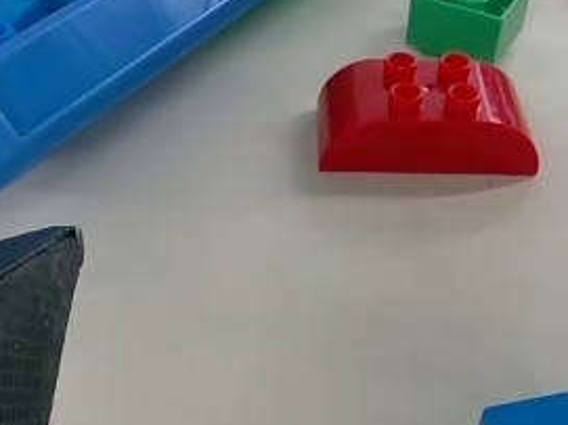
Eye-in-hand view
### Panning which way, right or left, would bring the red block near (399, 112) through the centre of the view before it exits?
Right.

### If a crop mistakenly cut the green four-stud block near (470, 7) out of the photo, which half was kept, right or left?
Left.

